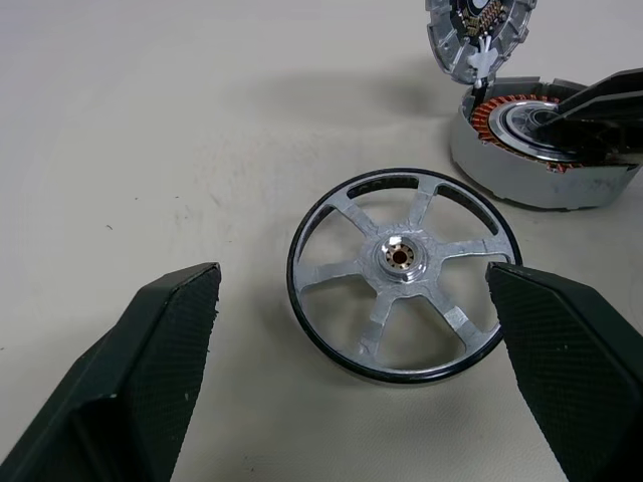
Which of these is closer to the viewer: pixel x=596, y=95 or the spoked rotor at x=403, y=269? the spoked rotor at x=403, y=269
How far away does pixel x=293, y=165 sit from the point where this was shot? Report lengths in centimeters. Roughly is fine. about 22 cm
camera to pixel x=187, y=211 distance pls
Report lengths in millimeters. about 200 mm
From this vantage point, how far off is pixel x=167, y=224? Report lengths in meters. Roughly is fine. about 0.19 m
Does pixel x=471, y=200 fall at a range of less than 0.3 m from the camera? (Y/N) Y
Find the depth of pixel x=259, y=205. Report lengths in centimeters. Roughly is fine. about 20 cm
